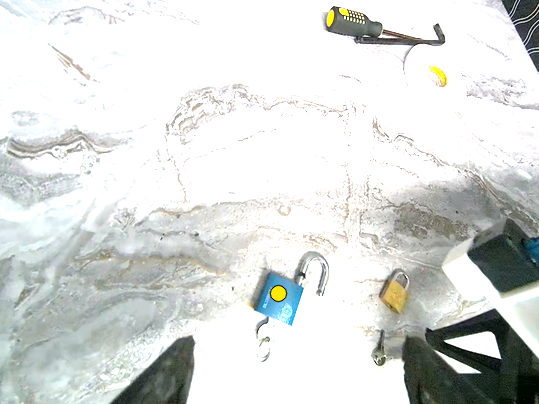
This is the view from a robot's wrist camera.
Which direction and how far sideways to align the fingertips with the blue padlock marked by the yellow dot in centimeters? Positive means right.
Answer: -1.8
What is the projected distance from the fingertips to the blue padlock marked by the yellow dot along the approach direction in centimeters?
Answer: 11.4
